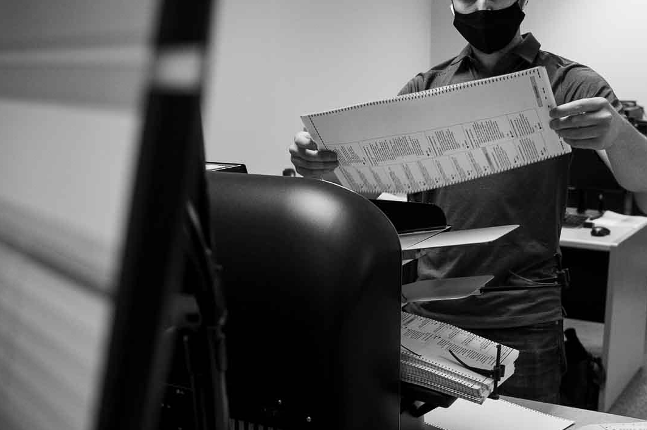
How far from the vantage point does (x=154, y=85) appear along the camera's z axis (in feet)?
1.07

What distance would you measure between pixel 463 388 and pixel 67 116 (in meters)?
0.77

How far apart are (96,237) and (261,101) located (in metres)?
3.97

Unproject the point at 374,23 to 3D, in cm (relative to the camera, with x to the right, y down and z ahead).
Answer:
(36, -133, 556)

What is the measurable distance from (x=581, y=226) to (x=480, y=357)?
8.31 ft

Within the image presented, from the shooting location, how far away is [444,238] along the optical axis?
1149 mm

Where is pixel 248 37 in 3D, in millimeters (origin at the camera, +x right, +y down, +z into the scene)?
(-387, -911, 4127)

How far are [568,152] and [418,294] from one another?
15.5 inches

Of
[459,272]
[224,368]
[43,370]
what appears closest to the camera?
[43,370]

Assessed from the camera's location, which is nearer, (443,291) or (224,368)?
(224,368)

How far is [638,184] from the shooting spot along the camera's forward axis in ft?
5.26

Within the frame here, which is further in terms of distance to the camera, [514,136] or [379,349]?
[514,136]

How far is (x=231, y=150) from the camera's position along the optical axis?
4.06 m

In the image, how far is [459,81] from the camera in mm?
1787

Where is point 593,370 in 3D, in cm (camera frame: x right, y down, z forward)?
(101, 58, 292)

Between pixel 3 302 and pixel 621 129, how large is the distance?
118cm

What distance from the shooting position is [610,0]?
239 inches

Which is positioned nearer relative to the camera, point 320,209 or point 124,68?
point 124,68

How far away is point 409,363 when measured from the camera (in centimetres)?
106

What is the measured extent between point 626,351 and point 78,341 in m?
3.36

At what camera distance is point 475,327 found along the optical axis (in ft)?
5.34

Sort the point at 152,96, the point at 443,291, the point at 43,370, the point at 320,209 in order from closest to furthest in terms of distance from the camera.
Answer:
the point at 152,96, the point at 43,370, the point at 320,209, the point at 443,291

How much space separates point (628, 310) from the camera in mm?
3342
